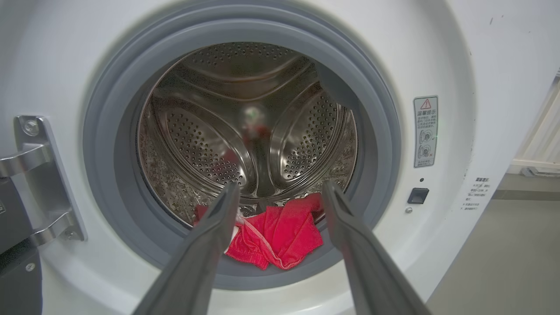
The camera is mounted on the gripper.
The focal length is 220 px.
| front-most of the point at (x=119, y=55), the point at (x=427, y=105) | The point at (x=119, y=55). |
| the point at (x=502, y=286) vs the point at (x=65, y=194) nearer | The point at (x=65, y=194). |
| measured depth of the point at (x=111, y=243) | 0.232 m. |
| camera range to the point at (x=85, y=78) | 0.162 m. |
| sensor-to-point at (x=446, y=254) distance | 0.277 m. |
